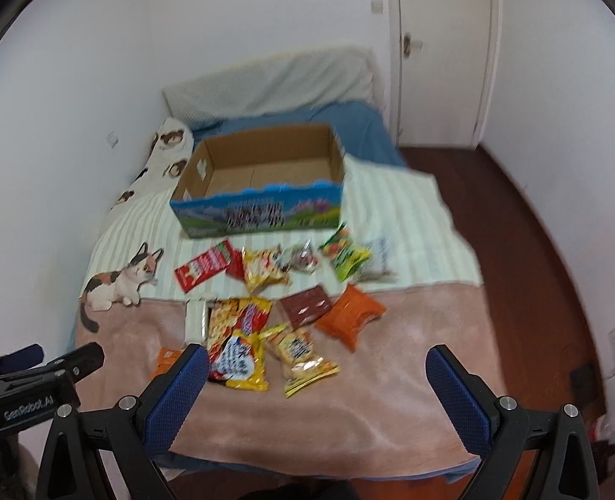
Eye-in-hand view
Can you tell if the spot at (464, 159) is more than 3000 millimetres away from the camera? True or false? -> False.
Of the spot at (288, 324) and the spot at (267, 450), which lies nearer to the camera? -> The spot at (267, 450).
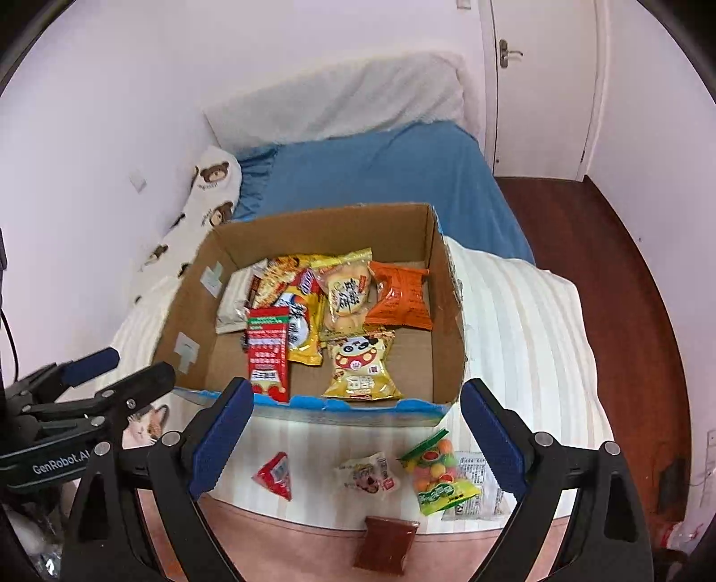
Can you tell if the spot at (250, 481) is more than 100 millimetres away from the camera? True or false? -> True.
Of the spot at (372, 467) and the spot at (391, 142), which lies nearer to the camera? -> The spot at (372, 467).
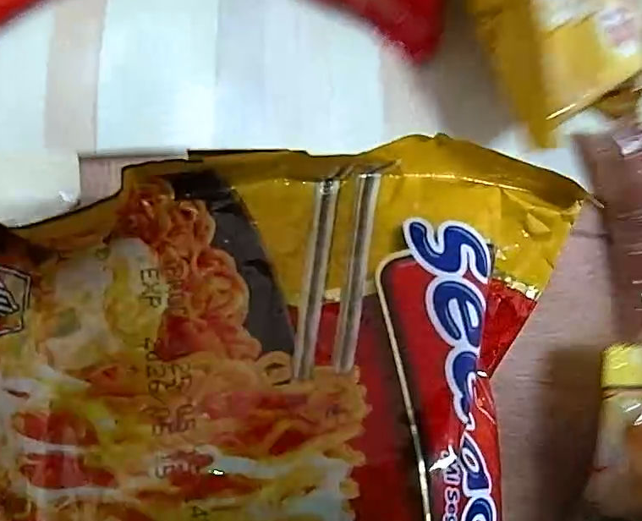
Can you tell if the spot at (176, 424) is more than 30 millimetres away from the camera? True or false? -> True.
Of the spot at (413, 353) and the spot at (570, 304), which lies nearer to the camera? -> The spot at (413, 353).
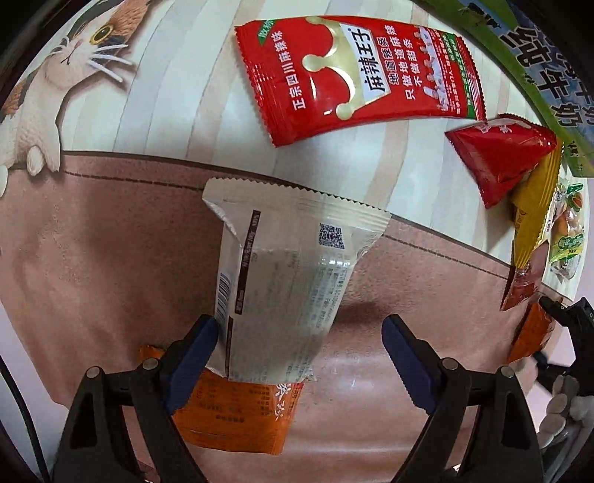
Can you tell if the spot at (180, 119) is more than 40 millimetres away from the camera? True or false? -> True.
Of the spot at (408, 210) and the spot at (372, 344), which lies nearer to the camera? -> The spot at (408, 210).
